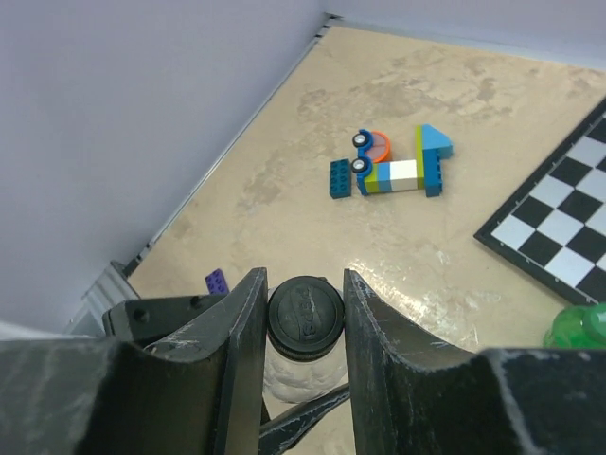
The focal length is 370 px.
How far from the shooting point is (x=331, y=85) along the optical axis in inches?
29.01

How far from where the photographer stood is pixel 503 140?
539 mm

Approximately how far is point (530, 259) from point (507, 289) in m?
0.046

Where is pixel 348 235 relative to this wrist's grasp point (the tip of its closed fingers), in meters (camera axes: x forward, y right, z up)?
(0.427, 0.061, 0.014)

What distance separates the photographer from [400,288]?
51.0 centimetres

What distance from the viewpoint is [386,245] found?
1.788ft

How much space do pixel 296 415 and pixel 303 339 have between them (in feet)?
0.324

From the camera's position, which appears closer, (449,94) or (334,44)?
(449,94)

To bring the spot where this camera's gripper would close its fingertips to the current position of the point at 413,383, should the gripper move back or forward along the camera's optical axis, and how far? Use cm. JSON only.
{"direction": "back", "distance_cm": 10.5}

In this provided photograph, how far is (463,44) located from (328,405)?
667 millimetres

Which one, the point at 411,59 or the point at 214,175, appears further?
the point at 214,175

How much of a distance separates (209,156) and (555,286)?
681 mm

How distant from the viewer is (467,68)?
0.621 m

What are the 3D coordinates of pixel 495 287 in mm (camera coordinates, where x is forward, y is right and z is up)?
(461, 231, -68)

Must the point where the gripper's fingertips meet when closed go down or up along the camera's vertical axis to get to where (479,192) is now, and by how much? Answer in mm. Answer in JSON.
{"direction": "up", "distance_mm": 75}

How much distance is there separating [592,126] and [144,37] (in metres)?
0.693

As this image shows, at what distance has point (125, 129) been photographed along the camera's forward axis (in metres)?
0.669

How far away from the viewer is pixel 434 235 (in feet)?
1.711

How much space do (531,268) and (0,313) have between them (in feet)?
2.780

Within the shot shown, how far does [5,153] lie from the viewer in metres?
0.560

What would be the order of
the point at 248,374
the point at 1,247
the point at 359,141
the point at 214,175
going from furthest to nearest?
the point at 214,175
the point at 1,247
the point at 359,141
the point at 248,374

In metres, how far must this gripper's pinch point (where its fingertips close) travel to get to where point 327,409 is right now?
0.104

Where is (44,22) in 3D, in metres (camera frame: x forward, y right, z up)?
(0.527, -0.381, 0.301)

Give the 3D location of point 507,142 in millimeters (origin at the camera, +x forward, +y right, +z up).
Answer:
(536, 286, 131)

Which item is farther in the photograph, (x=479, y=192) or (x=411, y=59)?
(x=411, y=59)

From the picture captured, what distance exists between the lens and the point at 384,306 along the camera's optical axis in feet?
0.333

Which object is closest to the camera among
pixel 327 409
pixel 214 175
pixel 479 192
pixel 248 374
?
pixel 248 374
